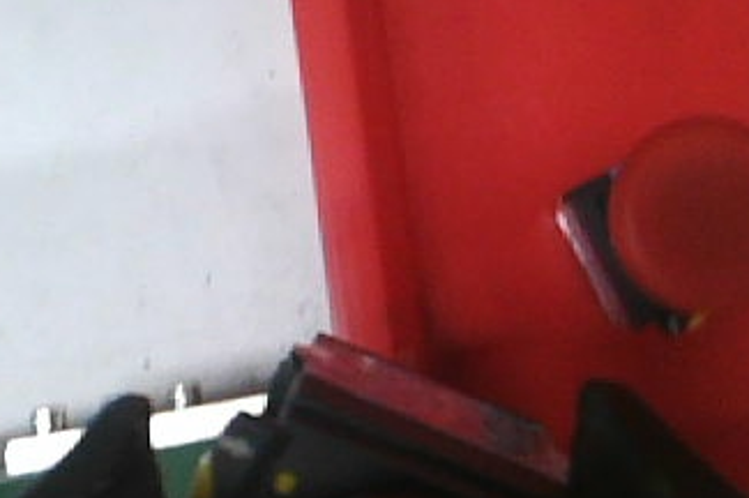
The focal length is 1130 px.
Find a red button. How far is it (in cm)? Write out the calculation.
Pixel: (704, 201)
Edges: (706, 118), (706, 312)
Apparent size = 312 - 118 = 194 px
True size ≈ 3.8 cm
Distance = focal length · true size / apparent size = 1130 · 3.8 / 194 = 22.1 cm
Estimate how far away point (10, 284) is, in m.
0.30
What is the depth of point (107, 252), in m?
0.30
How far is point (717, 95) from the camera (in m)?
0.30
